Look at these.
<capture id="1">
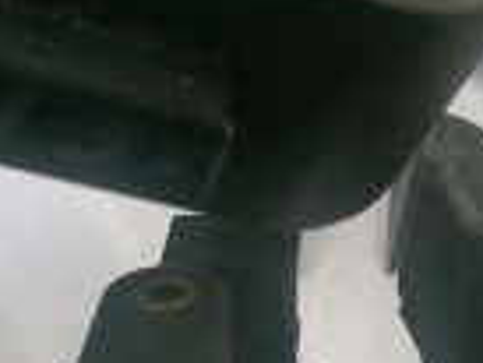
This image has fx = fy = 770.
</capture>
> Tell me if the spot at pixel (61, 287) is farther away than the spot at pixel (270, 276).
Yes.
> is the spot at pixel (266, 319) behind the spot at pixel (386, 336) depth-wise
No.
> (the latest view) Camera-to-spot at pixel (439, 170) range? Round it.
9 cm.
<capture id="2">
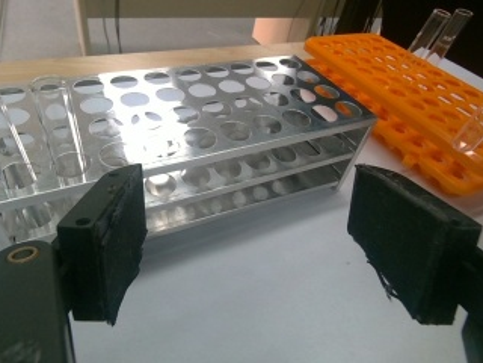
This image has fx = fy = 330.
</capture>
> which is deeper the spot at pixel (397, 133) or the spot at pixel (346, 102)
The spot at pixel (397, 133).
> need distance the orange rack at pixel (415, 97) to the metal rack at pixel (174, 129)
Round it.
26 cm.
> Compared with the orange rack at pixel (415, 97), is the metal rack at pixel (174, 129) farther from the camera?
No.
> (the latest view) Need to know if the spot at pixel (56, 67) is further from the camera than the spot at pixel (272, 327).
Yes.
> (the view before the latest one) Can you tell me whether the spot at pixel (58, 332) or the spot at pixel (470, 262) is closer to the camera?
The spot at pixel (470, 262).
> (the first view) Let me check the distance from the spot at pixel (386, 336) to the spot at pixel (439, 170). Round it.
10 cm.
